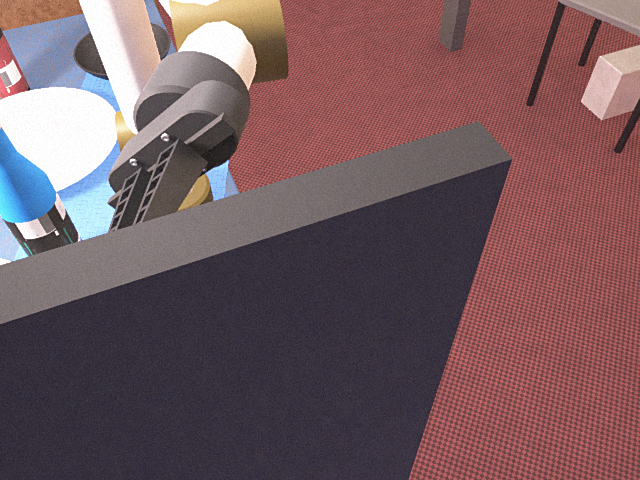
Straight-line distance, the surface at <297, 159> to the surface at <201, 189>: 1.42 meters.
Straight-line distance, the surface at <243, 176> to the surface at <446, 123>: 0.81 meters.
Straight-line distance, the surface at <164, 34> to the surface at <483, 86>: 1.73 meters.
The z-distance from the camera to the surface at <297, 159> is 2.14 meters.
Comparing the surface at <243, 176> with the surface at <201, 189>, the nearer to the camera is the surface at <201, 189>.
By my estimate, the surface at <164, 34> is 0.97 meters from the camera.
From where the picture was taken, the surface at <483, 86> is about 2.39 meters away.
The distance between the lens and the surface at <68, 139> is 0.85 meters.
